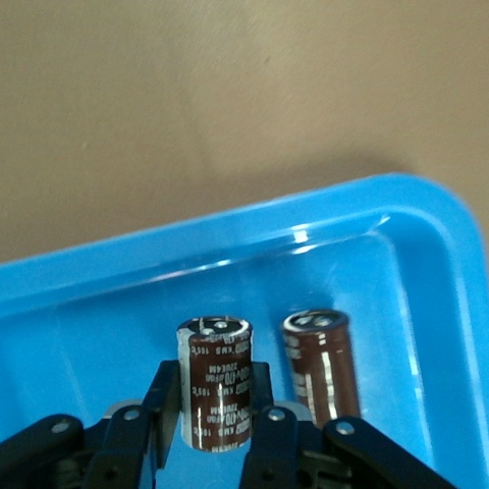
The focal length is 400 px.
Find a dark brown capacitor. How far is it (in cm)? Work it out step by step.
Location: (318, 341)
Opposite edges: (292, 372), (352, 362)
Size in the image = sqrt((352 - 292)**2 + (372 - 362)**2) = 61 px
Physical size ~ 2.5 cm
Distance from the camera = focal length * physical size / size in the image = 400 * 2.5 / 61 = 16.4 cm
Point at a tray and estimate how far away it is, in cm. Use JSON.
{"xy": [21, 341], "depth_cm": 18.7}
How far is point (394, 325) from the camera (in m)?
0.19
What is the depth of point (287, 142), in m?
0.18
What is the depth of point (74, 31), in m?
0.17
